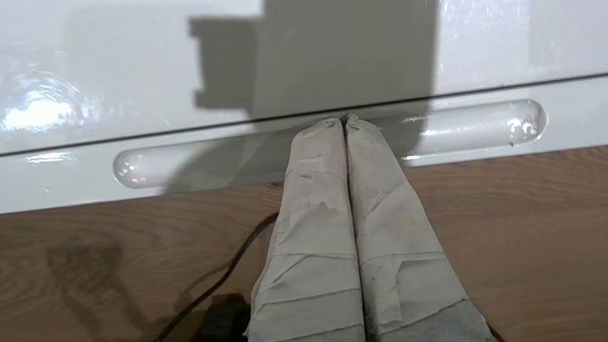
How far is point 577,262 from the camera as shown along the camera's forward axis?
734 mm

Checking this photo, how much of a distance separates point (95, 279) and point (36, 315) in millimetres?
162

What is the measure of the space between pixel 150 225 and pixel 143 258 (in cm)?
6.8

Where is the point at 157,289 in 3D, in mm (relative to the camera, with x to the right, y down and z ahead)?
(-274, 222, 836)

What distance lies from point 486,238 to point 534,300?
14.5 cm

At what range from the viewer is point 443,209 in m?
0.73

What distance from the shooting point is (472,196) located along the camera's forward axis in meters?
0.72

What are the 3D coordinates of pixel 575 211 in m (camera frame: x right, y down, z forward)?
(0.435, 0.064, 0.710)

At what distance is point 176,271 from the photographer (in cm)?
82.1

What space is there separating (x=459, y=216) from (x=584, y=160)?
0.21 m

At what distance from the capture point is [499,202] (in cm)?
71.9

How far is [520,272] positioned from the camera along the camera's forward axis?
29.51 inches

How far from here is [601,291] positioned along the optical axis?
29.29 inches

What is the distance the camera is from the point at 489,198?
71.9cm

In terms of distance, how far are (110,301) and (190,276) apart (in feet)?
0.57

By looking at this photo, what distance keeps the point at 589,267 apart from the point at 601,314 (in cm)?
9.5

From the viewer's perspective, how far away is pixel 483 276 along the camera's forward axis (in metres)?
0.76

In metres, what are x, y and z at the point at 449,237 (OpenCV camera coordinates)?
(0.243, 0.111, 0.745)
